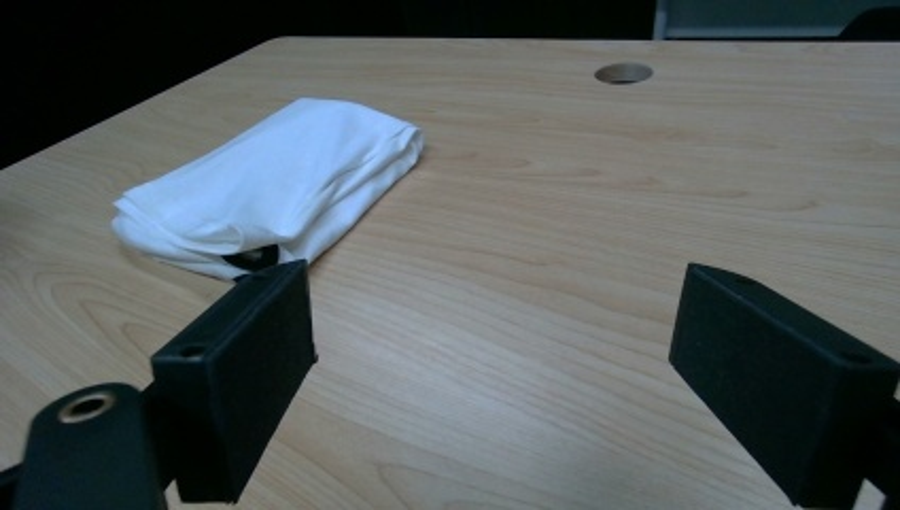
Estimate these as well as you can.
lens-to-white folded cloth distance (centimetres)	31.8
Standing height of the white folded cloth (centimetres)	3.9
